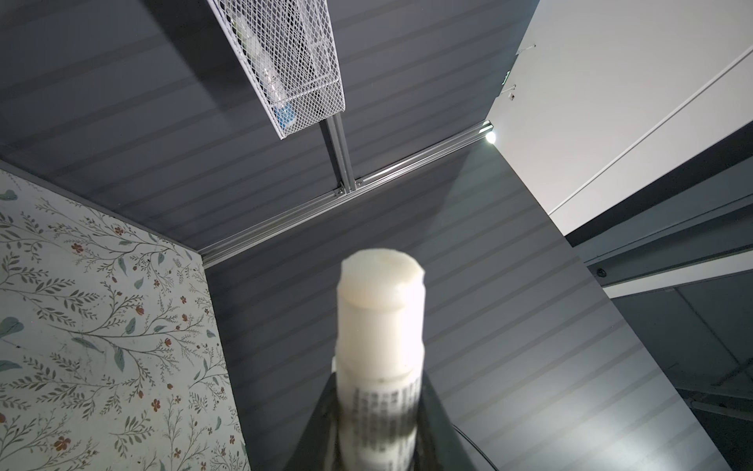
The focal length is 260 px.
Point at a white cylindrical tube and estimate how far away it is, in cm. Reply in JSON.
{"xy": [380, 288], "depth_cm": 6.3}
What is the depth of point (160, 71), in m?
0.369
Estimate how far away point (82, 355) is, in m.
0.348
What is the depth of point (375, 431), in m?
0.068
